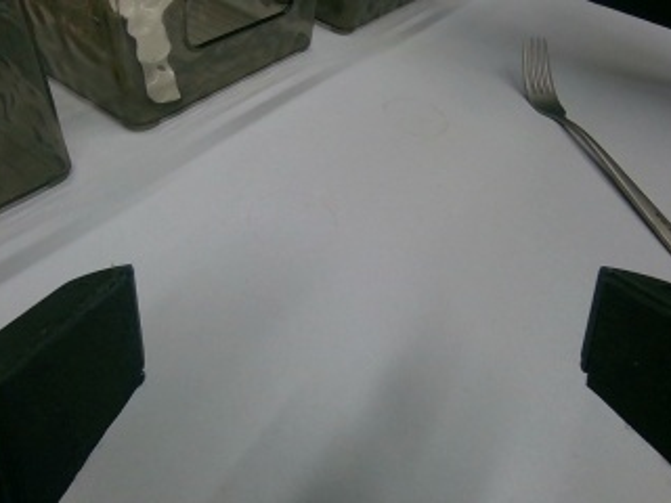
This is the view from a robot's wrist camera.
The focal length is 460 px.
The spot at (428, 321) sits 18.5 centimetres from the camera.
Ranking the spot at (147, 424) and the spot at (93, 200) by depth, the farther comes out as the spot at (93, 200).
Seen from the camera, the fork at (600, 158) lies at a depth of 28.3 centimetres.
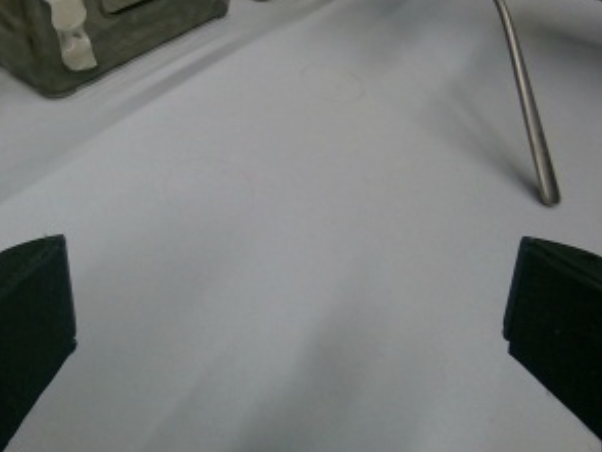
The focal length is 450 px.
The fork handle at (527, 107) sits 27.5 centimetres from the camera.
Ranking the spot at (130, 327) and the spot at (348, 218) by depth, the farther comes out as the spot at (348, 218).
Seen from the camera, the spot at (151, 204) lies at a depth of 18.4 centimetres.
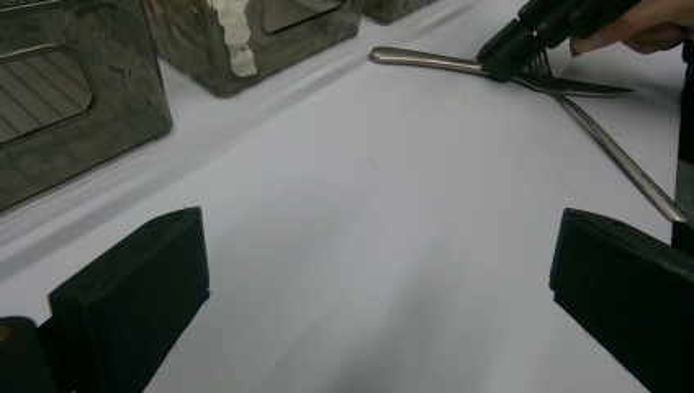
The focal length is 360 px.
The knife at (459, 64) sits 29.3 centimetres from the camera.
Ranking the fork at (614, 151) and the spot at (290, 143) by depth, the farther comes out as the fork at (614, 151).
Seen from the camera, the spot at (468, 307) lies at a depth of 16.4 centimetres.
